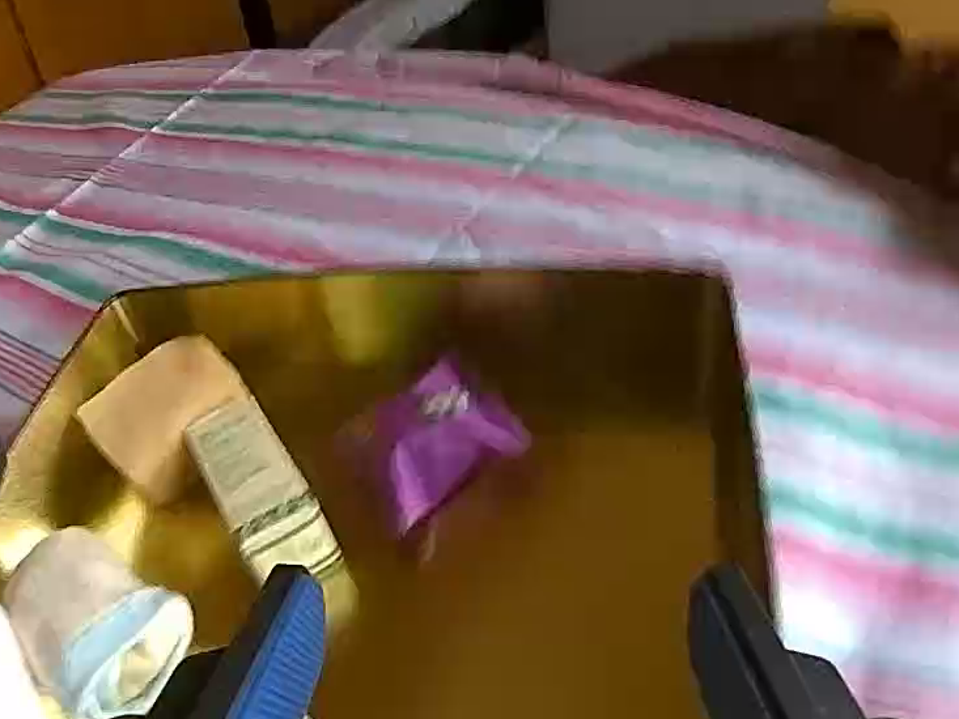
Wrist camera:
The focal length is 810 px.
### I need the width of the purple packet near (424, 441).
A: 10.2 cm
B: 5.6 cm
B

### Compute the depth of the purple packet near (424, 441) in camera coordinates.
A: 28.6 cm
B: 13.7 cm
A

